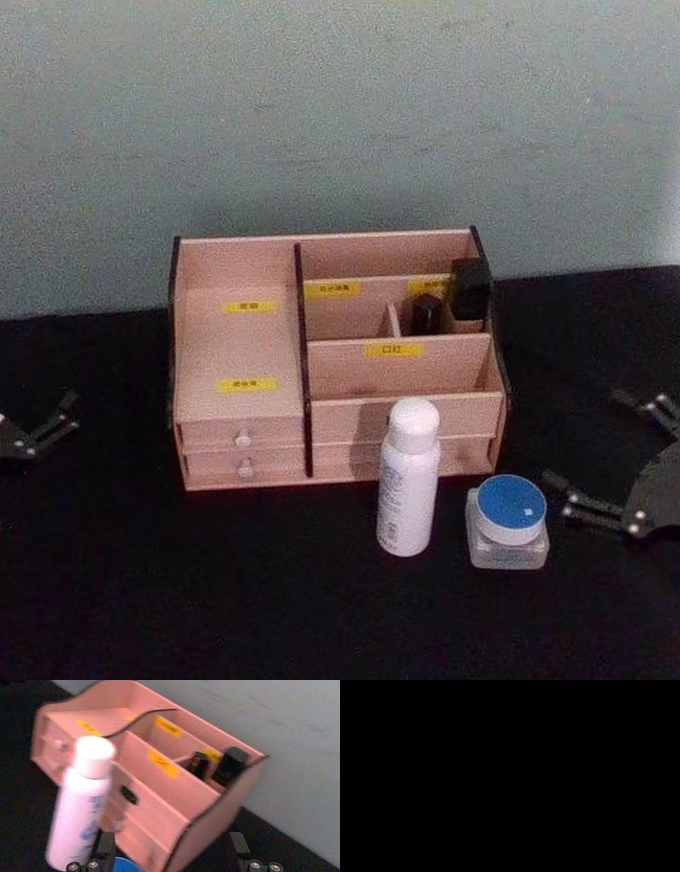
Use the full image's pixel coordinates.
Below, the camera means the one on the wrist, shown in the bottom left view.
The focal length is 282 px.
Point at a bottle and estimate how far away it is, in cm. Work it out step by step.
Location: (78, 809)
Edges: (57, 797), (104, 810)
Apparent size = sqrt((104 - 57)**2 + (810 - 797)**2) = 49 px
Physical size ~ 4.5 cm
Distance from the camera = focal length * physical size / apparent size = 282 * 4.5 / 49 = 25.9 cm
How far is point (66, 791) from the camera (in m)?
0.25
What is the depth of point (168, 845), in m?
0.30
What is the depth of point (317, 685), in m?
0.43
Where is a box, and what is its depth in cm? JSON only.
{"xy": [147, 795], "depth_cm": 31.3}
